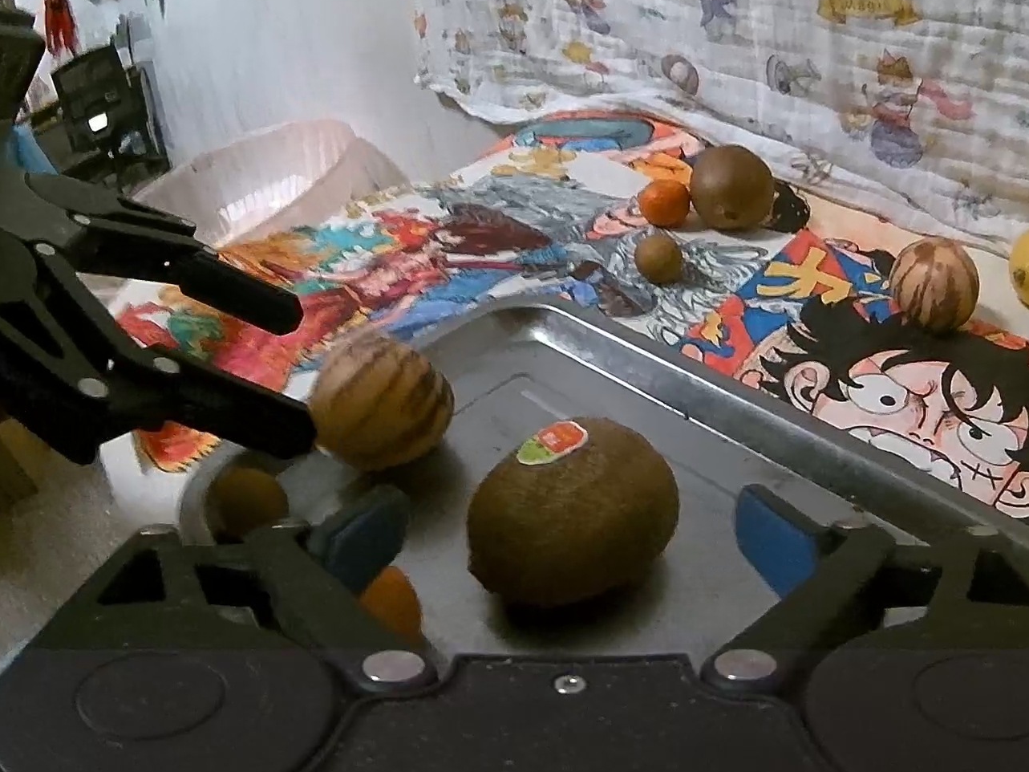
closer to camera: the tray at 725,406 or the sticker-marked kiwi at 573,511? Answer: the sticker-marked kiwi
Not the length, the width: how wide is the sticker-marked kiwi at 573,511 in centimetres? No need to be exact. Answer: 6cm
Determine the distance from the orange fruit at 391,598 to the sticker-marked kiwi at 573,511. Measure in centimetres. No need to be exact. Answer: 6cm
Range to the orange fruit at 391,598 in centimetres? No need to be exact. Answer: 15cm
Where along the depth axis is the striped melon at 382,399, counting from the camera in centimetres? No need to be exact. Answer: 20cm
